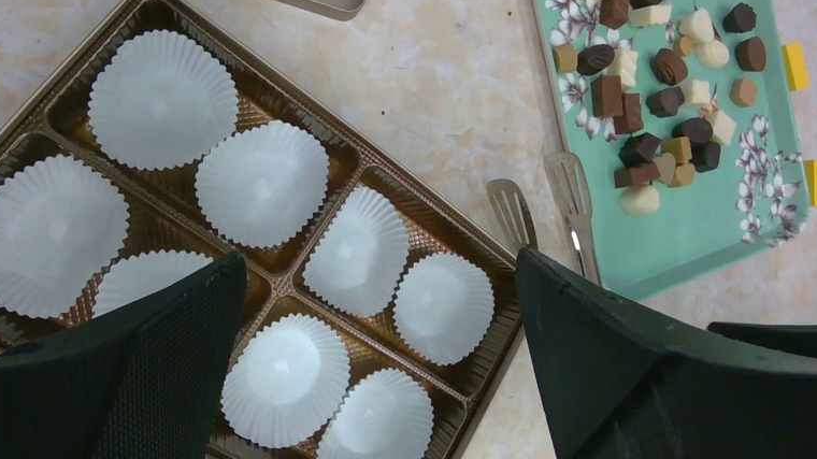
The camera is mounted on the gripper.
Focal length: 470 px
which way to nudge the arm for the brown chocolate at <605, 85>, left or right right
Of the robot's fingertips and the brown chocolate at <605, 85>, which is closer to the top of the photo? the brown chocolate at <605, 85>
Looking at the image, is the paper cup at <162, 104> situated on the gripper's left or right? left
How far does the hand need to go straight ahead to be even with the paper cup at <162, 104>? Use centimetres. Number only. 15.0
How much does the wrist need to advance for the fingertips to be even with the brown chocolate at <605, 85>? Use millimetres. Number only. 258
